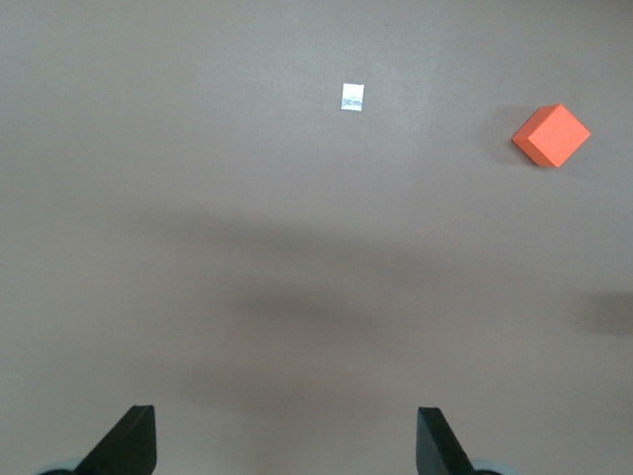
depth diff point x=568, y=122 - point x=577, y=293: -8.8 cm
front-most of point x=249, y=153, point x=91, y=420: point x=249, y=153
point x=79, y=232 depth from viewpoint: 57.3 cm
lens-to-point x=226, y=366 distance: 60.5 cm
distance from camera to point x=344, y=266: 57.1 cm
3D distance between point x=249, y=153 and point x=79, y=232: 24.7 cm
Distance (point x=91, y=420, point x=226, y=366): 22.2 cm
